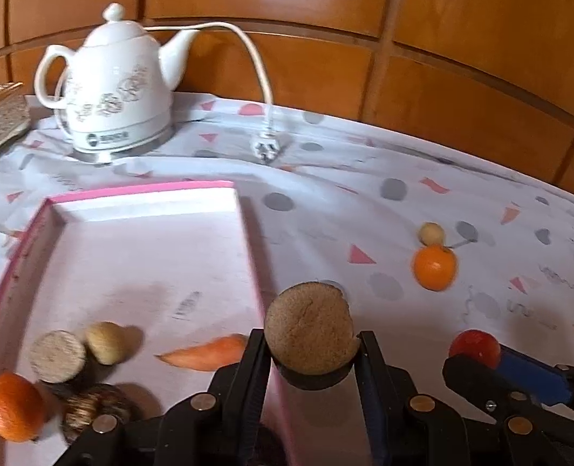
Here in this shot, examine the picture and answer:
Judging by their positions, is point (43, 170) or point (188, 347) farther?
point (43, 170)

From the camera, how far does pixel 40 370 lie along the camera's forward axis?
0.13m

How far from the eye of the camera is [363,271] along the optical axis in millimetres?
266

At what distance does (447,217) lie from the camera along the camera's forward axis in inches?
13.88

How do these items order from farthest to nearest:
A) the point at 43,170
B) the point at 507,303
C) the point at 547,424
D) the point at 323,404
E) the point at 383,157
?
the point at 383,157, the point at 43,170, the point at 507,303, the point at 323,404, the point at 547,424

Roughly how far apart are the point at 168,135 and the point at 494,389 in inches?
17.65

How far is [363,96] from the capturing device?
1.520 feet

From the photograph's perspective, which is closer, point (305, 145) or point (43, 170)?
point (43, 170)

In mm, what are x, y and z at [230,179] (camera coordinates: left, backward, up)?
(58, -335, 55)

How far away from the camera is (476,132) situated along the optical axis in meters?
0.45

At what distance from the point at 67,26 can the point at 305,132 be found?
0.50 m

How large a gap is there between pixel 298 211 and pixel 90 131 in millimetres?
275

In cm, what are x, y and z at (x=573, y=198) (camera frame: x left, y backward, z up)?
(-53.8, -45.1, 7.6)

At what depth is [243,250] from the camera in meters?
0.26

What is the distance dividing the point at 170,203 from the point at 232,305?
0.12 metres

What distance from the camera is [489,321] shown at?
239 mm

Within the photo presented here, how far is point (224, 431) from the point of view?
68mm

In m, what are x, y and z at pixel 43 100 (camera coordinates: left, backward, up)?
(0.338, -0.340, 0.187)

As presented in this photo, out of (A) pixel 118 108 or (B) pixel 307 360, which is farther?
(A) pixel 118 108

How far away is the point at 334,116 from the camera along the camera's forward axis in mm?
484

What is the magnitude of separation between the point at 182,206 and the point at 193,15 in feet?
1.09

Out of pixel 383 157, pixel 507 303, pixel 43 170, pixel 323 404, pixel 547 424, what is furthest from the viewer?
pixel 383 157

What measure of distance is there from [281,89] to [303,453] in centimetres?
46.4
